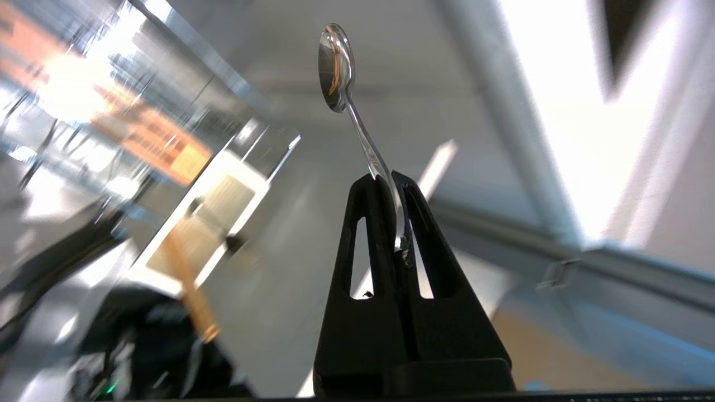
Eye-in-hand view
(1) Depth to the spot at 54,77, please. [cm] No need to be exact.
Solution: 32
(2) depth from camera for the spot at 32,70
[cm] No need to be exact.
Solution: 31
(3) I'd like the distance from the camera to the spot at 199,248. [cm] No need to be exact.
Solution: 42
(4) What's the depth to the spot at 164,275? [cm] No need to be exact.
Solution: 40
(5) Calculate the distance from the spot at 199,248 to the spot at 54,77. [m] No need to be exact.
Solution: 0.21
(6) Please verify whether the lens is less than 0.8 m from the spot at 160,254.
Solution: yes
